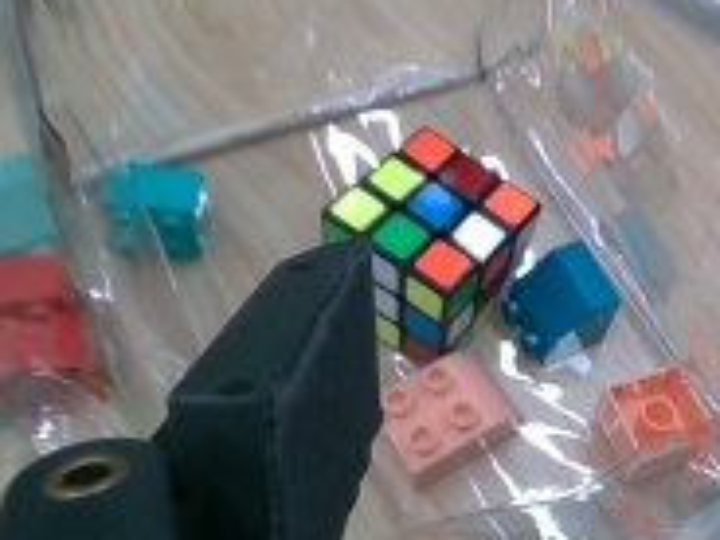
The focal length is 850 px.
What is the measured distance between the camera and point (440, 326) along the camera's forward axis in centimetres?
29.7

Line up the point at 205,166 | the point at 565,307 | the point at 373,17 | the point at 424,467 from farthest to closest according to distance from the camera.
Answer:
the point at 373,17 → the point at 205,166 → the point at 565,307 → the point at 424,467

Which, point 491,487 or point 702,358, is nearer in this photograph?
point 491,487

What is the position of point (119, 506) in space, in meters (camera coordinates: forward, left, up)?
(0.066, 0.016, -0.017)

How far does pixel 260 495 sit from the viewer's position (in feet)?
0.23

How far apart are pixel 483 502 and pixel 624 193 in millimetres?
161

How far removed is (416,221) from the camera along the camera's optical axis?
29.7cm

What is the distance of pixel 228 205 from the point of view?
37.2 centimetres

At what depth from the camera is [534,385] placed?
12.80 inches

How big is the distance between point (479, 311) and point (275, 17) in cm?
20.6

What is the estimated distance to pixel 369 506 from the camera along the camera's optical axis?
11.85 inches

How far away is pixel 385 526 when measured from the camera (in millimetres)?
298

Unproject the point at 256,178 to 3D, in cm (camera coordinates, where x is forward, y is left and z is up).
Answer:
(38.1, 4.2, 4.0)

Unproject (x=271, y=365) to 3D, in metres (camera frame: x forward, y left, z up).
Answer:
(0.074, 0.007, -0.008)

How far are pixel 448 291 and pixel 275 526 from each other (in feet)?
0.70

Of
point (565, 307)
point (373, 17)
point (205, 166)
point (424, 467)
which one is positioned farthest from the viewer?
point (373, 17)

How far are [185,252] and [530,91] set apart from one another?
179mm

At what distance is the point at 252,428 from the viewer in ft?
0.23

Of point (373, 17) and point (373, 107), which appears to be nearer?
point (373, 107)

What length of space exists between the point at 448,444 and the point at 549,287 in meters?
0.07

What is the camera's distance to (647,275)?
35.4 cm

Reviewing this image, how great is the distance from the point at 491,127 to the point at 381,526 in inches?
7.64

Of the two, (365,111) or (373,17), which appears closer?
(365,111)
